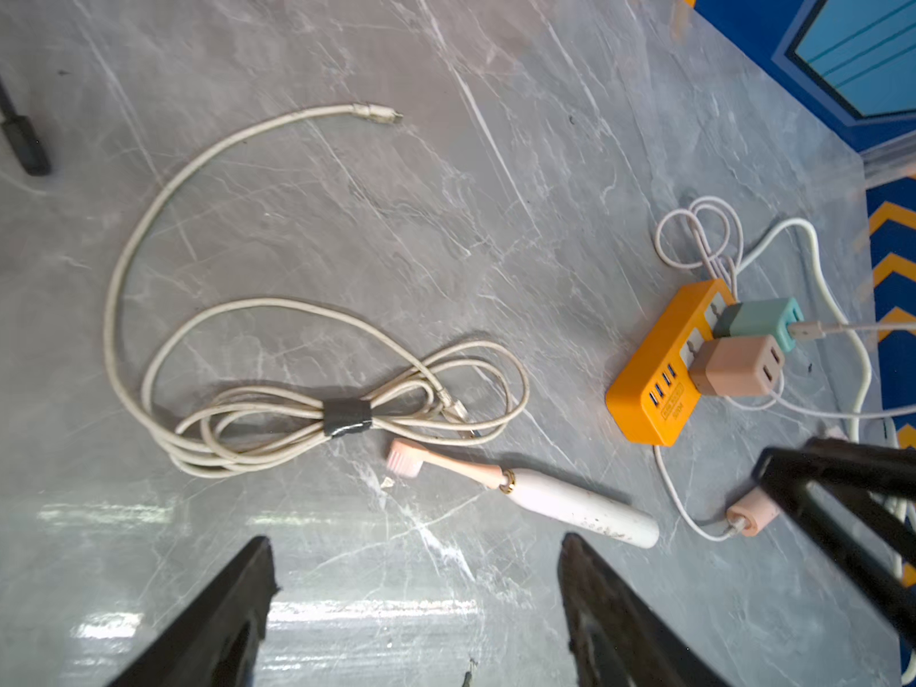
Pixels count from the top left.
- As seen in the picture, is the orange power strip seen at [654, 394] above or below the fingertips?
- above
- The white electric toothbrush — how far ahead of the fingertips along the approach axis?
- about 11.6 centimetres
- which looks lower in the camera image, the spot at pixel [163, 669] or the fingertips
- the spot at pixel [163, 669]
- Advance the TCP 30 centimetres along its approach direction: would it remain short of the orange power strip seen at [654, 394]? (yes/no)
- no
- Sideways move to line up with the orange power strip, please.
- right 17.8 centimetres
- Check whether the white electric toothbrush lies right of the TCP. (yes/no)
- yes
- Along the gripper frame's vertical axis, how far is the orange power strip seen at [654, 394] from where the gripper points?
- down 7.9 centimetres
